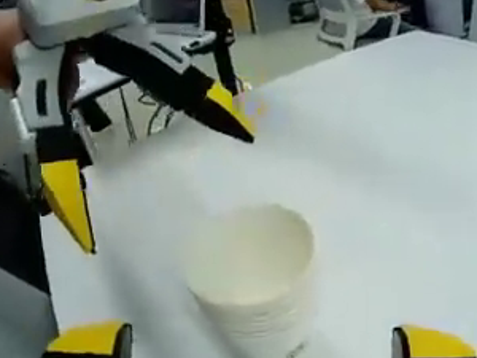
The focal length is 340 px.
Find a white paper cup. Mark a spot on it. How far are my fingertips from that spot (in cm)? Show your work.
Where the fingertips would meet: at (287, 303), depth ~ 12.8 cm
White paper cup: at (259, 306), depth ~ 14.9 cm
Forward = object depth - fingertip depth = 14.9 - 12.8 = 2.1 cm
Right of the fingertips ~ -1.1 cm
Down from the fingertips ~ 1.1 cm
Straight-line distance = sqrt(forward**2 + right**2 + down**2) = sqrt(2.1**2 + (-1.1)**2 + 1.1**2) = 2.6 cm
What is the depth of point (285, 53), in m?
3.622
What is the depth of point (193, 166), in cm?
47.8
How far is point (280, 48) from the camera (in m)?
3.812
